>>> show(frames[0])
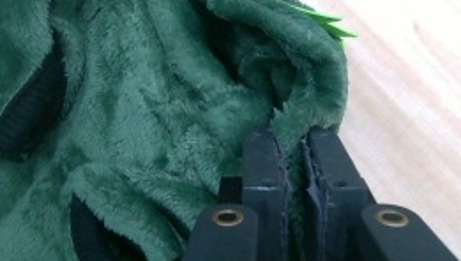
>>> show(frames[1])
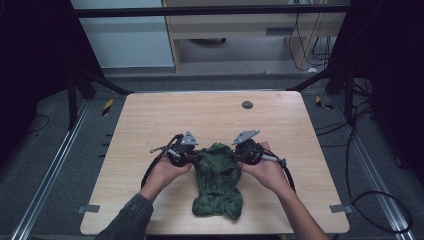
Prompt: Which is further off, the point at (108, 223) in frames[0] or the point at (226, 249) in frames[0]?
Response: the point at (108, 223) in frames[0]

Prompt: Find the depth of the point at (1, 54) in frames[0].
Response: 10.9 cm

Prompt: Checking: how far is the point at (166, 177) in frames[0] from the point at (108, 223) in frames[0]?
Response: 1.8 cm

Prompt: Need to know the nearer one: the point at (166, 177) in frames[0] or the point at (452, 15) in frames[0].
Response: the point at (166, 177) in frames[0]

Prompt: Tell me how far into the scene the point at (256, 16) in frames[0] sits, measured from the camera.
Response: 11.1 cm

